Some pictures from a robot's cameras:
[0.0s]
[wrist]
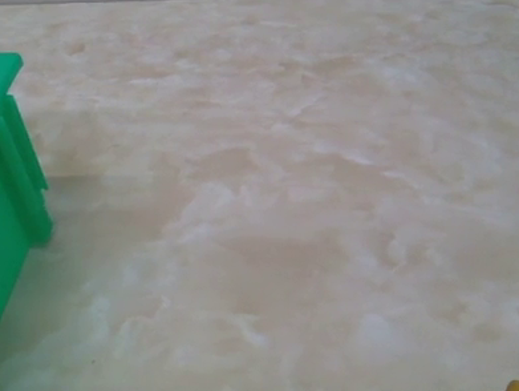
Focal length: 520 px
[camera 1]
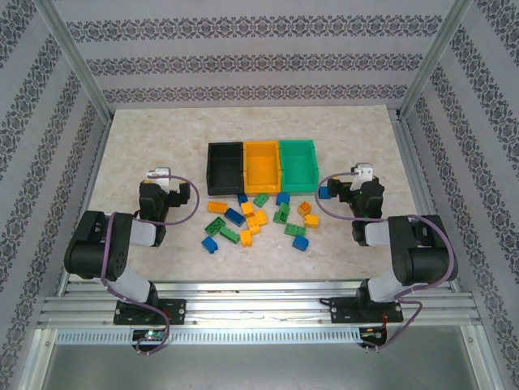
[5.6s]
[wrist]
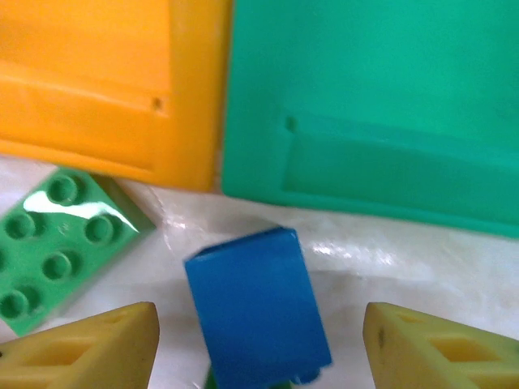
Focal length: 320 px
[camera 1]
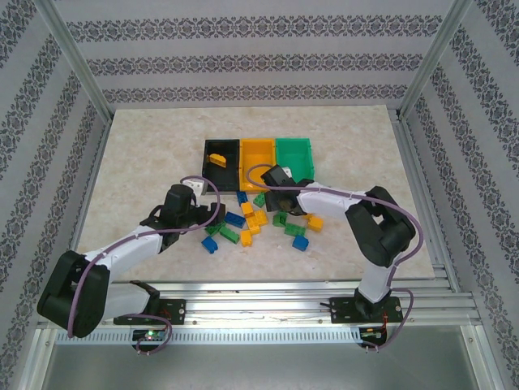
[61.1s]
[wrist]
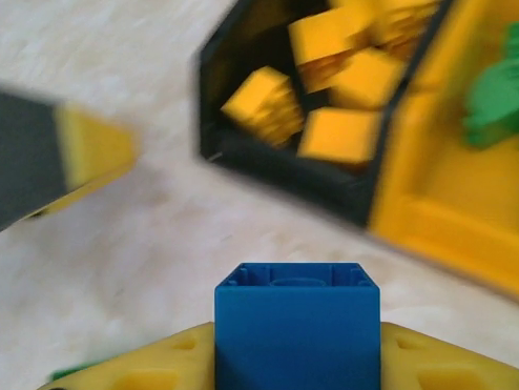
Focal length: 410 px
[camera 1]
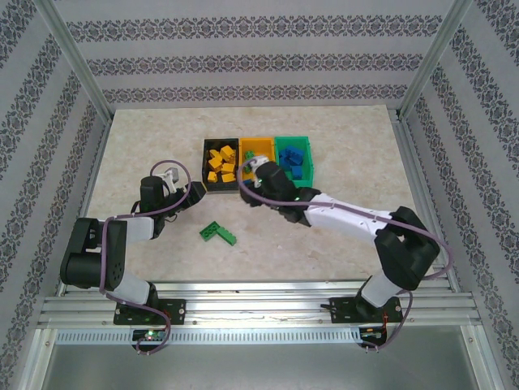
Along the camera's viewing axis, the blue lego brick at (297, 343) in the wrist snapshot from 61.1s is 0.081 metres out.
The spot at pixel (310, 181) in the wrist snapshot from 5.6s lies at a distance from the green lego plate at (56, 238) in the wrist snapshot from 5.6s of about 0.077 metres.
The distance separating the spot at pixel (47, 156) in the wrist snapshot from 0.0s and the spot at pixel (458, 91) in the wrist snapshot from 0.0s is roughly 0.251 metres.
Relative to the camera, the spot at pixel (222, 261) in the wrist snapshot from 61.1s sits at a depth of 0.264 metres.
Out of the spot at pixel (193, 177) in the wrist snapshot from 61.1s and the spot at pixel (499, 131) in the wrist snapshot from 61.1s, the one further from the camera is the spot at pixel (193, 177) in the wrist snapshot from 61.1s.
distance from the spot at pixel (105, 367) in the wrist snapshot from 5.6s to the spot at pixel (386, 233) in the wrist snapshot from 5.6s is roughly 0.098 metres
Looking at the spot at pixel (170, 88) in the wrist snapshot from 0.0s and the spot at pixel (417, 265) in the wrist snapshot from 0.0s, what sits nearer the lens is the spot at pixel (417, 265) in the wrist snapshot from 0.0s.
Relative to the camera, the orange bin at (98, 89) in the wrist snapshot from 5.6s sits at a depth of 0.076 metres.
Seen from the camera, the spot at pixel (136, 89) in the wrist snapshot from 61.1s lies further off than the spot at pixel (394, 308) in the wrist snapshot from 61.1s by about 0.133 metres.
